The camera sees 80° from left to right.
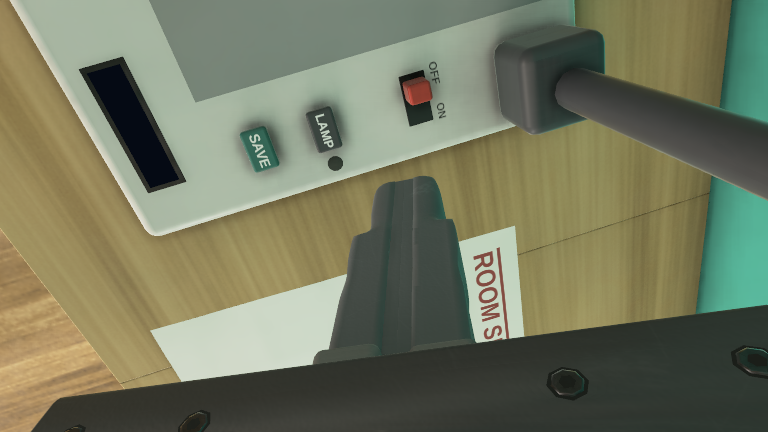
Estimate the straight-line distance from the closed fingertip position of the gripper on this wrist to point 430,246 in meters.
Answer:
0.044

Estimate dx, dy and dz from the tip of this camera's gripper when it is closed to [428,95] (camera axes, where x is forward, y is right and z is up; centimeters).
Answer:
(11.6, 1.7, 6.7)

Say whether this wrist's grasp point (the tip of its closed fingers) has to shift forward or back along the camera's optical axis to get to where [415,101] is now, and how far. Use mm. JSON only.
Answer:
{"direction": "forward", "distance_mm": 116}

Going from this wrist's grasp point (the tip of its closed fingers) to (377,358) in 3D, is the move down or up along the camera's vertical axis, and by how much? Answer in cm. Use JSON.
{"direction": "down", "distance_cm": 2.4}

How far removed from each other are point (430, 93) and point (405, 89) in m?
0.015

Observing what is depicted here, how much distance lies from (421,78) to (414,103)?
1.6 cm

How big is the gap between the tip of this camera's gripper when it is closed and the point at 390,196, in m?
0.016

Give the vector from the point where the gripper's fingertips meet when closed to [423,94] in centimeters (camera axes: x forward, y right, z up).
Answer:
(11.5, 1.4, 6.7)

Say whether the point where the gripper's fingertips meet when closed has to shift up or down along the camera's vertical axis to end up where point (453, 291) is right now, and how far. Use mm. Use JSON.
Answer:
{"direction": "down", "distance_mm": 19}

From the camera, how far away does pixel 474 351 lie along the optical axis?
63 millimetres

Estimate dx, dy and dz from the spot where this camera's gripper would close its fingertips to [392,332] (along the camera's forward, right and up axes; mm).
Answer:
(-63, -7, -26)

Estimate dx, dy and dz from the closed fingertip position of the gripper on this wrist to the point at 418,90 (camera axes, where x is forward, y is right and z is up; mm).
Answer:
(113, 11, 69)

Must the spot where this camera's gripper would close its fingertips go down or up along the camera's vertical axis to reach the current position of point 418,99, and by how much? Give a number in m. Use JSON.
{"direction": "up", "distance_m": 0.065}

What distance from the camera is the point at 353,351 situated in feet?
0.269

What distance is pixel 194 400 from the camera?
68 mm

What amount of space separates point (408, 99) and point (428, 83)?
0.049ft

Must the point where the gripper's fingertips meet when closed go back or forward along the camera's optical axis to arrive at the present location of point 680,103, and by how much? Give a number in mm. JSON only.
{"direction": "forward", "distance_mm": 22}

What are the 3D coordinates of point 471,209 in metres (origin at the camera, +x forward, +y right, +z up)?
(0.357, 0.068, 0.005)

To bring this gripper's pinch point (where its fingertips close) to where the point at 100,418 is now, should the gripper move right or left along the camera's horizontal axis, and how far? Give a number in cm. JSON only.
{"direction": "left", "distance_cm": 5.2}

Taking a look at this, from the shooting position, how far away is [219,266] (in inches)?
13.34
